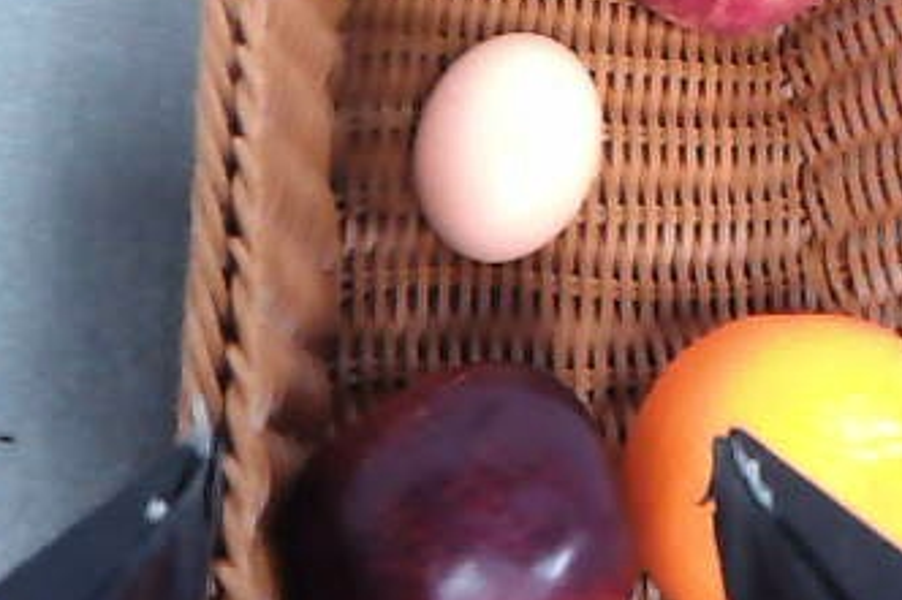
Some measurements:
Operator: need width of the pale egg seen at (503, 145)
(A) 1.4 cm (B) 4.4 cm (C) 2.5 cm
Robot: B
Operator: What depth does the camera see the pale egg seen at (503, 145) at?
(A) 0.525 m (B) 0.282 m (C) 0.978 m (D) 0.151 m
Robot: B
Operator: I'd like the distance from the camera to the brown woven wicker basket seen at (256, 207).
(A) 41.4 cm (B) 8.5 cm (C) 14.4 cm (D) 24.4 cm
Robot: D
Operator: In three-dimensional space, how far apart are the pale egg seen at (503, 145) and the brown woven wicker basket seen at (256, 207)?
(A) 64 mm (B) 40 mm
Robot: A
